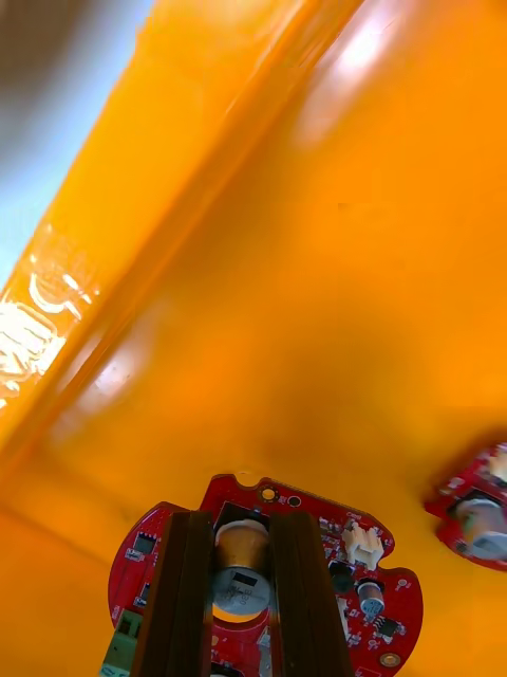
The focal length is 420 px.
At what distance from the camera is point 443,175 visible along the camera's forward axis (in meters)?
0.120

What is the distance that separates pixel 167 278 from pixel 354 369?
7.3cm

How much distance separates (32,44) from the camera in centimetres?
11.4

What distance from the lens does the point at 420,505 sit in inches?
6.83

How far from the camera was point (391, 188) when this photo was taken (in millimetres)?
123

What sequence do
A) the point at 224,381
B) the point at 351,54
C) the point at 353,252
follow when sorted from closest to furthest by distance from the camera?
the point at 351,54 → the point at 353,252 → the point at 224,381

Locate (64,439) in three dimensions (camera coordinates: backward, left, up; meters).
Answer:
(-0.174, 0.075, -0.047)

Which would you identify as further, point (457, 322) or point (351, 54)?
point (457, 322)

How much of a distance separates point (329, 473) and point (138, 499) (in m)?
0.085

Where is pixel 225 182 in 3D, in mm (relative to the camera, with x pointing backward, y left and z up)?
(-126, 5, 44)

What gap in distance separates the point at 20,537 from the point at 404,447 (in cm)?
17.8

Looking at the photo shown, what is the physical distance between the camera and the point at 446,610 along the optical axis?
20.2 centimetres

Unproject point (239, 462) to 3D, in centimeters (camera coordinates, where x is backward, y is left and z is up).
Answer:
(-17.1, 0.2, -5.5)

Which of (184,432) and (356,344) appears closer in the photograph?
(356,344)

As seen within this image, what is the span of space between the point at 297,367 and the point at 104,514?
0.118 meters

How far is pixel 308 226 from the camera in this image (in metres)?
0.130

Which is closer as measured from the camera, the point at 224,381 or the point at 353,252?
the point at 353,252

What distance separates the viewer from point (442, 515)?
6.63 inches

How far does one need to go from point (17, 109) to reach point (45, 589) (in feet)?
0.643

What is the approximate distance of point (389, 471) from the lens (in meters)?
0.168

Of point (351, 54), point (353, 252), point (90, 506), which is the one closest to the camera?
point (351, 54)

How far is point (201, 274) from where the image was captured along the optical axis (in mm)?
139

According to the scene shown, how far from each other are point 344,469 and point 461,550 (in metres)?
0.068
